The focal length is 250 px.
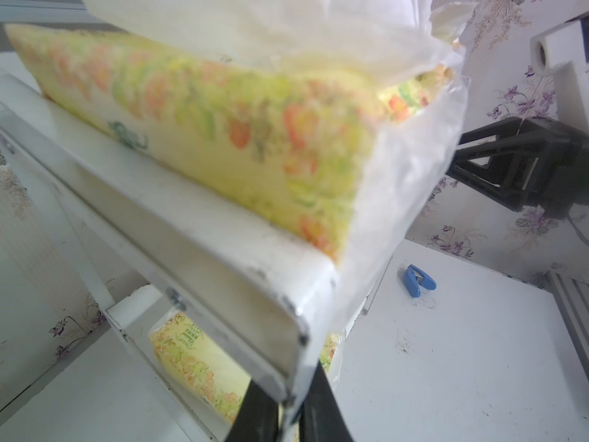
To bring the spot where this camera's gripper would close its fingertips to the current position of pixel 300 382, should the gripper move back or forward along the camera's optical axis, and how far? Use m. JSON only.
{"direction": "back", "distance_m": 0.033}

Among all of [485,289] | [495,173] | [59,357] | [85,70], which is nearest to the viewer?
[85,70]

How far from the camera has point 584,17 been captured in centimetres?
19.3

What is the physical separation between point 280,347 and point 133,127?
0.07m

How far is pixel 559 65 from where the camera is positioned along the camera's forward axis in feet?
0.70

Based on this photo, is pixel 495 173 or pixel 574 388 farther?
pixel 574 388

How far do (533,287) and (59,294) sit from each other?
2.855 ft

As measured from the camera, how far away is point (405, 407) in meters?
0.35

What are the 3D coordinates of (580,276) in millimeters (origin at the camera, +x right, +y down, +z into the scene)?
(650, 118, 571)

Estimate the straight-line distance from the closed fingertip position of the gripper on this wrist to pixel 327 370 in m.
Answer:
0.10

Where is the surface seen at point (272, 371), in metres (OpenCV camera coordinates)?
(-0.006, 0.037, 0.066)

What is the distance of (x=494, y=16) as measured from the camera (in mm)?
435

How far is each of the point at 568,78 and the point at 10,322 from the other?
2.083 ft

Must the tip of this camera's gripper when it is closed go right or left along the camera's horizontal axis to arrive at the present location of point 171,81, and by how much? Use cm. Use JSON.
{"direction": "left", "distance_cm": 2.9}

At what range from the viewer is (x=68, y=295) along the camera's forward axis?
35.5 centimetres

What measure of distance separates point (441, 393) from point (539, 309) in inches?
12.39

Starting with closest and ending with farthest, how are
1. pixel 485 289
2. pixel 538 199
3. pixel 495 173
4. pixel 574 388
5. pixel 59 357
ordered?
1. pixel 538 199
2. pixel 495 173
3. pixel 59 357
4. pixel 574 388
5. pixel 485 289

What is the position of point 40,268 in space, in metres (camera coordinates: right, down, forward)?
(-0.327, 0.057, 0.316)

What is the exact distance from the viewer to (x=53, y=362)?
14.04 inches

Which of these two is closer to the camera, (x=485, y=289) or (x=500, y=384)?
(x=500, y=384)

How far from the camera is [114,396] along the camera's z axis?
0.32 m

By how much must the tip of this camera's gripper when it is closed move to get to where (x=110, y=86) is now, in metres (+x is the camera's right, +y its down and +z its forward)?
(-0.052, -0.086, -0.025)

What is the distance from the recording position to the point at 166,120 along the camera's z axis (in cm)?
6.6

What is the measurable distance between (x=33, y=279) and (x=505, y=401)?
667mm

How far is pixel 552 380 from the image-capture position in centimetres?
39.9

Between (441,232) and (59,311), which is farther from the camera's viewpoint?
(441,232)

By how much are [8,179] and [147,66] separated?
0.34 metres
